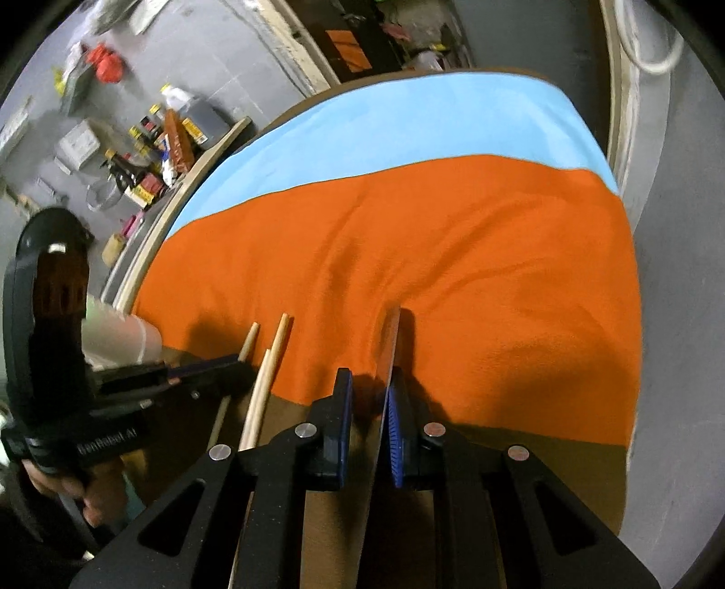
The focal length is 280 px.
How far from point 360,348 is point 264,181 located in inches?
7.90

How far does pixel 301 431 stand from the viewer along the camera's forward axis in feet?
0.257

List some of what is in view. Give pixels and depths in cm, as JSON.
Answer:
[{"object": "metal utensil handle", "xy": [393, 349], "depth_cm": 11.3}]

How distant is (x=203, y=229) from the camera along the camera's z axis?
25.9 cm

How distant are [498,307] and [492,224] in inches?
1.75

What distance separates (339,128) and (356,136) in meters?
0.032

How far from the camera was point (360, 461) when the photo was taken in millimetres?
104

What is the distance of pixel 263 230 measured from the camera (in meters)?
0.202

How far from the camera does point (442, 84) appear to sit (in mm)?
192

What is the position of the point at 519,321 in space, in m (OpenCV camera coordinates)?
(0.065, 0.007, 0.104)

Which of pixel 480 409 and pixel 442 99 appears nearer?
pixel 480 409

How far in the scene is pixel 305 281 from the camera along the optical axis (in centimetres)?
16.0

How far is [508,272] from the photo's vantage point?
4.47 inches

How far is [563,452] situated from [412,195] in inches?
5.94

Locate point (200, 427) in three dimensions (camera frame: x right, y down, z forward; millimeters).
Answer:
(-108, 80, 147)

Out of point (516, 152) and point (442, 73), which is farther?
point (442, 73)

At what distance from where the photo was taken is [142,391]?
4.07 inches
